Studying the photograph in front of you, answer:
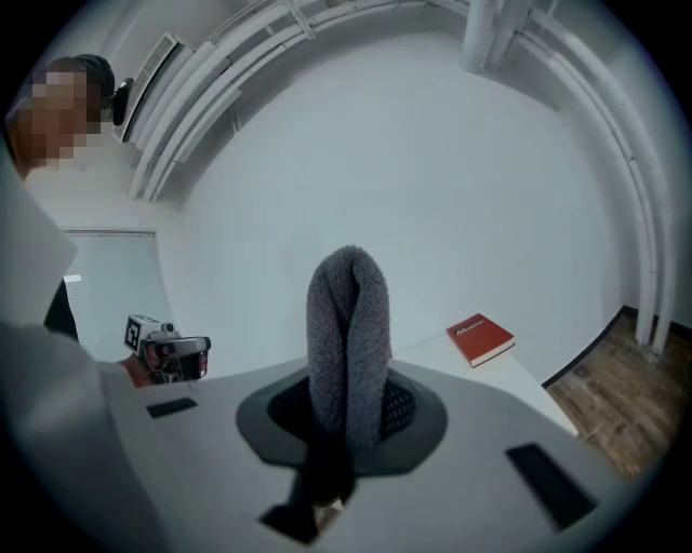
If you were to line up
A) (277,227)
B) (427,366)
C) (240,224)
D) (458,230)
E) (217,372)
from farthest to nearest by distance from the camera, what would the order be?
(217,372), (240,224), (277,227), (458,230), (427,366)

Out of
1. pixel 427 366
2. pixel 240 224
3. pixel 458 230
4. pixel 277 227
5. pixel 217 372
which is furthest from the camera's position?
pixel 217 372

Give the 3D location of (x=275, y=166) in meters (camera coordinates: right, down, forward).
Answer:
(-0.437, -0.657, 0.838)

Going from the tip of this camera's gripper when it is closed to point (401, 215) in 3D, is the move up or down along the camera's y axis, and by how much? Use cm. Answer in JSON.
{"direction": "up", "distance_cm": 31.4}

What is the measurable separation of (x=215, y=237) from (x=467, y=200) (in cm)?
159.8

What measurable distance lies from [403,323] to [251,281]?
908mm

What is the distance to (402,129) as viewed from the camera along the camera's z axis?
2.038 ft

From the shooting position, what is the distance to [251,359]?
3.298 ft

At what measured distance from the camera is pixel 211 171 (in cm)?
103.7

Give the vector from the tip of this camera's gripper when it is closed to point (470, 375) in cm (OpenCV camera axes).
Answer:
(38.0, 25.0, 26.9)

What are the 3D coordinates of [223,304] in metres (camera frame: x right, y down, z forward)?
(-0.936, 0.222, 1.053)

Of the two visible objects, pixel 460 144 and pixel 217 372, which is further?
pixel 217 372

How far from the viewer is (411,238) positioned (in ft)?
2.199

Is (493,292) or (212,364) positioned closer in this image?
(493,292)

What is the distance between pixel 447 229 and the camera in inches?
24.43

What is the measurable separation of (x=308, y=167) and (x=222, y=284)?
3.298 feet

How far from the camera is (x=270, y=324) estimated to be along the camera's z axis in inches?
35.95

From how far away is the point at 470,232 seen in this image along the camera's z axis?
0.589 m

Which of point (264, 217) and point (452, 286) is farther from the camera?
point (264, 217)

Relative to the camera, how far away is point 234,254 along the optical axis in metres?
0.977

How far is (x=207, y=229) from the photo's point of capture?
1.071 m

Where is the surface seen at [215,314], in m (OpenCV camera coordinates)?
(-1.074, 0.328, 1.103)

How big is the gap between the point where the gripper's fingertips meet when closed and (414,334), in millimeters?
712

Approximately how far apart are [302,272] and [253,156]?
0.906m

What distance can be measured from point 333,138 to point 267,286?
0.909 meters

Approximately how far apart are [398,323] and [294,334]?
0.566 m

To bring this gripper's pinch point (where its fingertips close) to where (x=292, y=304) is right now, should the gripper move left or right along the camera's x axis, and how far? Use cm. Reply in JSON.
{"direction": "left", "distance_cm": 29.1}
